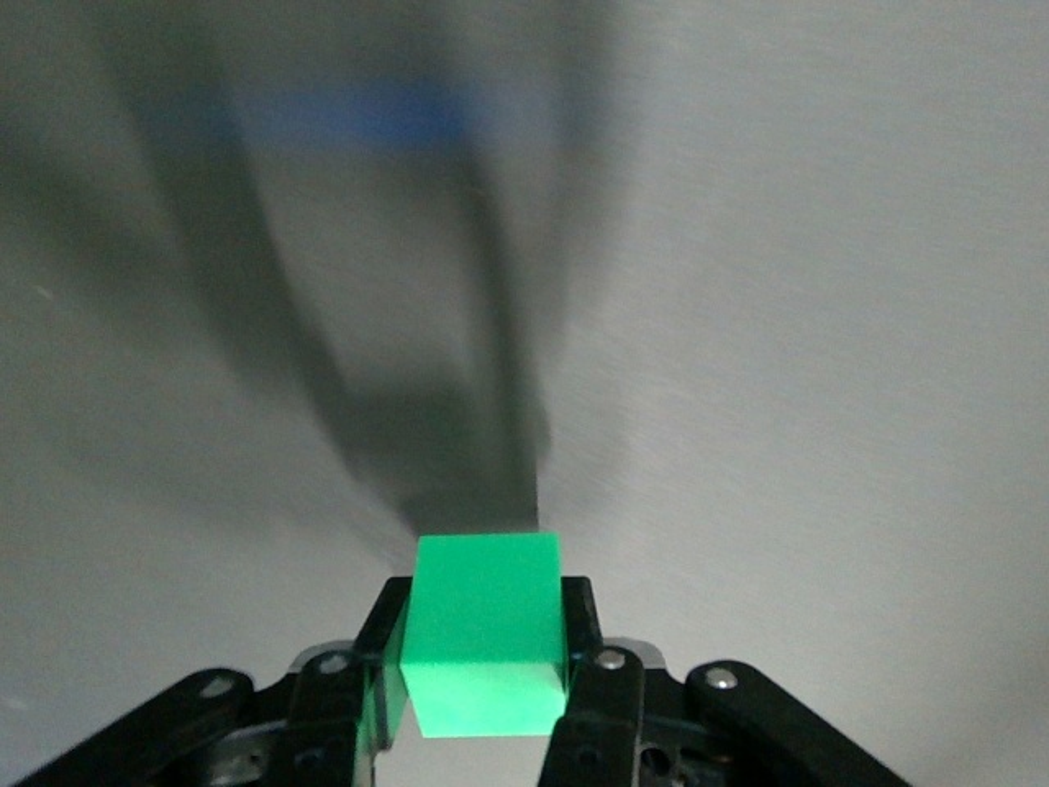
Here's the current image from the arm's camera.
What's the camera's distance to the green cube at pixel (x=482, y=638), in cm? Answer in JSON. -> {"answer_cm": 13.5}
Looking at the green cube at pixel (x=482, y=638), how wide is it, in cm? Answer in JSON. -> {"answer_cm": 3.5}
